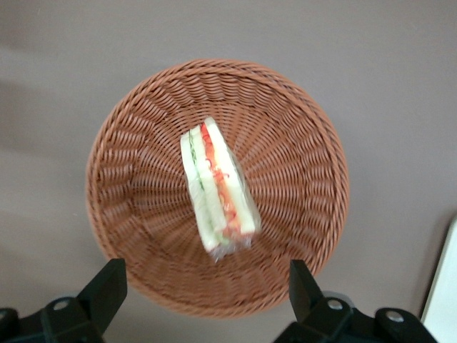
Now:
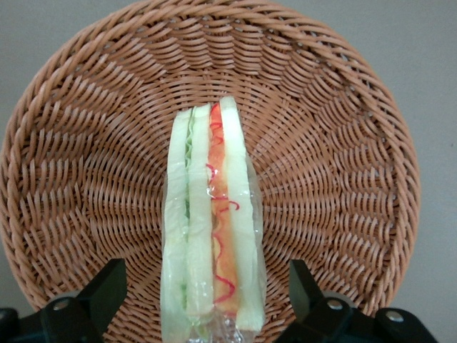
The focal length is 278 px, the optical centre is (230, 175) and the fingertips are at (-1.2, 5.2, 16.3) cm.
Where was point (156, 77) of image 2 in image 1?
[162, 118]
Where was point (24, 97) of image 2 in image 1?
[93, 150]
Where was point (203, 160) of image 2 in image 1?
[203, 157]
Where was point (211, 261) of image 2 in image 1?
[220, 205]
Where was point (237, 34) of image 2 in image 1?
[203, 80]
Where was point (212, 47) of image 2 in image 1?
[191, 91]
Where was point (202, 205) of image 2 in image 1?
[209, 181]
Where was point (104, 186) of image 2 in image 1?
[147, 196]
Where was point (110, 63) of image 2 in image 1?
[134, 118]
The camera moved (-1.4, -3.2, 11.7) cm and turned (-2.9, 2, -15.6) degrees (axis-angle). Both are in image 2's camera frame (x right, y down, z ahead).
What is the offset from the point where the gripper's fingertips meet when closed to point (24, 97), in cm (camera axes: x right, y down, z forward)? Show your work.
In image 1: (93, 150)
Lens distortion: small
With the camera's turn undone = (93, 150) rotated by (2.9, -2, 15.6) degrees = (94, 97)
Parallax in x = 94 - 24 = 70 px
Pixels from centre = 94 - 230 = -136 px
Depth = (focal length · move right - pixels from centre · move ahead) / parallax = (278 · (-1.4) - (-136) · 11.7) / 70 = (-389.2 - (-1591.2)) / 70 = 1202 / 70 = 17.2 cm
Right of the camera = (x - centre x) · depth / focal length = (24 - 230) · 17.2 / 278 = -12.7 cm
Down from the camera = (y - centre y) · depth / focal length = (97 - 175) · 17.2 / 278 = -4.8 cm
From the fingertips = (right, down, depth) - fingertips = (-12.7, -4.8, 17.2) - (-1.2, 5.2, 16.3) = (-11.5, -10.0, 0.9) cm
Is that point where the fingertips would close? no
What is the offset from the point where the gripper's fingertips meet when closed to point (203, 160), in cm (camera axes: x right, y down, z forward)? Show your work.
In image 1: (203, 157)
Lens distortion: small
With the camera's turn undone = (203, 157) rotated by (2.9, -2, 15.6) degrees = (201, 135)
Parallax in y = 135 - 160 = -25 px
Pixels from centre = 135 - 175 = -40 px
Depth = (focal length · move down - pixels from centre · move ahead) / parallax = (278 · (-3.2) - (-40) · 11.7) / (-25) = (-889.6 - (-468)) / (-25) = -421.6 / (-25) = 16.9 cm
Right of the camera = (x - centre x) · depth / focal length = (203 - 230) · 16.9 / 278 = -1.6 cm
Down from the camera = (y - centre y) · depth / focal length = (160 - 175) · 16.9 / 278 = -0.9 cm
From the fingertips = (right, down, depth) - fingertips = (-1.6, -0.9, 16.9) - (-1.2, 5.2, 16.3) = (-0.4, -6.1, 0.6) cm
Is that point where the fingertips would close? no
